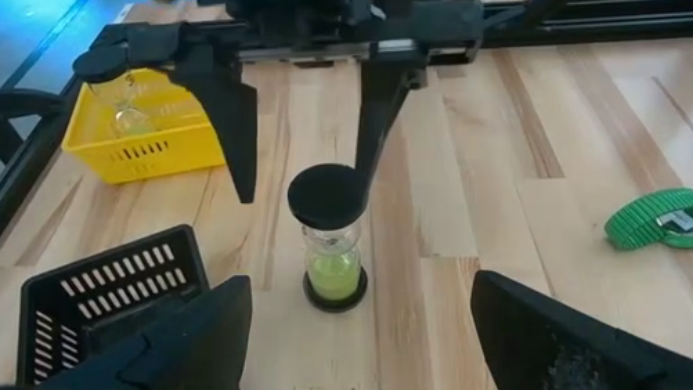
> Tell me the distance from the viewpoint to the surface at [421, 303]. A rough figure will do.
The surface at [421, 303] lies at roughly 31 cm from the camera.
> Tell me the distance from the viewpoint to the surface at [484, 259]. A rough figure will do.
The surface at [484, 259] lies at roughly 34 cm from the camera.
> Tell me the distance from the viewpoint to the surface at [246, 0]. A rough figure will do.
The surface at [246, 0] lies at roughly 21 cm from the camera.
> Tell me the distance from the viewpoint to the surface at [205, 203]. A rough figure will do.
The surface at [205, 203] lies at roughly 39 cm from the camera.
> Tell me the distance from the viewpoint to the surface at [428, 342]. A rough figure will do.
The surface at [428, 342] lies at roughly 29 cm from the camera.
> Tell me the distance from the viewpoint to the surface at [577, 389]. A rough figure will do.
The surface at [577, 389] lies at roughly 7 cm from the camera.
